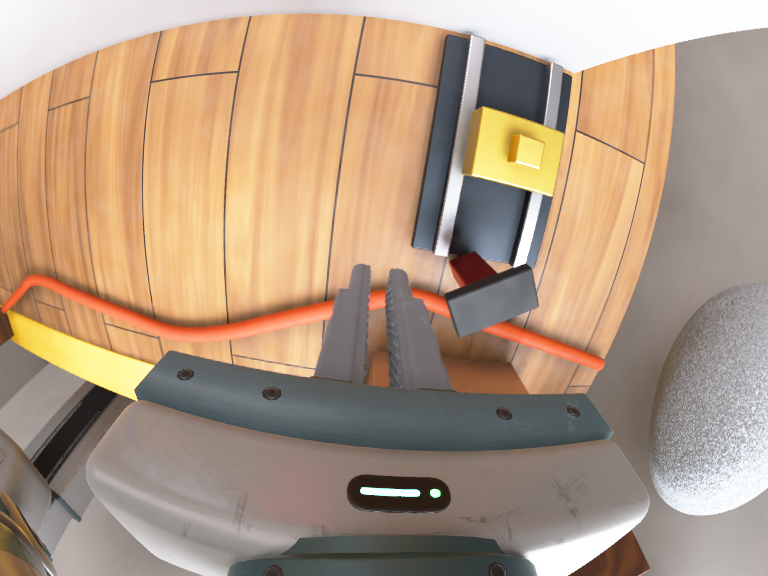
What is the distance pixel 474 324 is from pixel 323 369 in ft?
0.524

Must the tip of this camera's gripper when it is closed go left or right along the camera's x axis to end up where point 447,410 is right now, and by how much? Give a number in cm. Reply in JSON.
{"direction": "right", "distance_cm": 2.0}

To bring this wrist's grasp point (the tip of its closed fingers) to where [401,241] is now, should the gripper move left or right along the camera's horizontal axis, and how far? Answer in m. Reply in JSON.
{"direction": "right", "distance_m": 0.022}

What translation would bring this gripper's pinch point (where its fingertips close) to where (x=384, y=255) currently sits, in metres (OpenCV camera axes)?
(0.004, -0.030, 0.112)

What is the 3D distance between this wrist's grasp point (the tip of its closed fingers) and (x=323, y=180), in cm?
14.1

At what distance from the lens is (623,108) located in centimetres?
25.2

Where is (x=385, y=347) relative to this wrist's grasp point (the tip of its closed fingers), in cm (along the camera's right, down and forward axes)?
(0.6, 7.3, 15.5)

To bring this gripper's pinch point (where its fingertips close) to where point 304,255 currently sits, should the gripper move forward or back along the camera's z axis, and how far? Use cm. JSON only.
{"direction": "forward", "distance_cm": 11.0}

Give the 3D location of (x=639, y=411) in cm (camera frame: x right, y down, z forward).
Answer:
(102.5, 49.5, 89.4)

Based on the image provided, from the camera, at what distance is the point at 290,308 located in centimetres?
34.2

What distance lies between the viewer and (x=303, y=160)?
28.1 centimetres

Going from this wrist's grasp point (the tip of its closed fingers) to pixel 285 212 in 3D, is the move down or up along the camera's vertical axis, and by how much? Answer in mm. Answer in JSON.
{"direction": "up", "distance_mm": 73}

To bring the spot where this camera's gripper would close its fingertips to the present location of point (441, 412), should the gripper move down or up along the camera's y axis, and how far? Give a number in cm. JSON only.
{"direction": "down", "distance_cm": 3.4}

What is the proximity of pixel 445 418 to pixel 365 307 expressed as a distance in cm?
8.2

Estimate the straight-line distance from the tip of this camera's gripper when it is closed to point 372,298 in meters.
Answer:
0.112

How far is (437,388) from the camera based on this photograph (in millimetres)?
96

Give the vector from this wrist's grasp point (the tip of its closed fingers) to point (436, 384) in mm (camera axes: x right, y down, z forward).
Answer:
(21, 35, -110)

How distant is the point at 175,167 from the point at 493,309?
34.9 centimetres

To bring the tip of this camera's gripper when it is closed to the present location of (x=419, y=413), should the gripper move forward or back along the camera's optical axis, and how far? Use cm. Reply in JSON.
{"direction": "back", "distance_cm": 13.8}

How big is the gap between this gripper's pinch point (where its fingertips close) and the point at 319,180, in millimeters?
143
